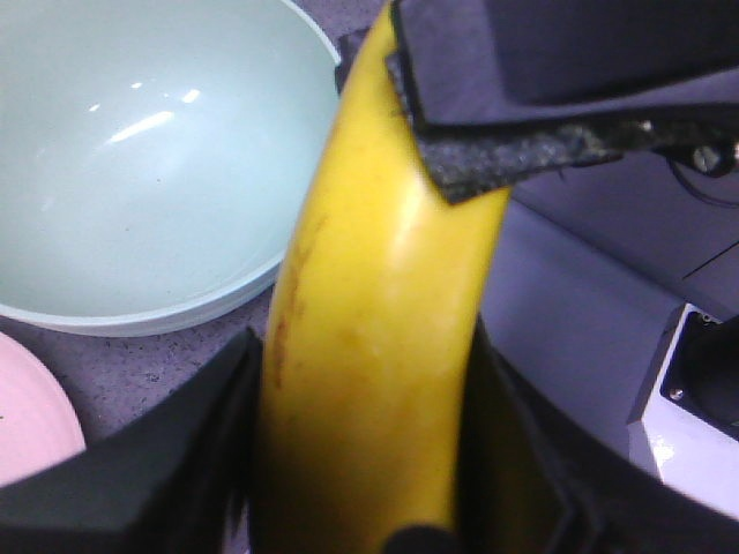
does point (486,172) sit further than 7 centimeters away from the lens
Yes.
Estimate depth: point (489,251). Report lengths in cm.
10.5 centimeters.
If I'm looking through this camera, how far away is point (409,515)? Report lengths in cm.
9.9 centimeters.
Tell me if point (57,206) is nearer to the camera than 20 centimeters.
No.
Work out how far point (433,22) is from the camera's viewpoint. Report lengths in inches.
3.5 inches.
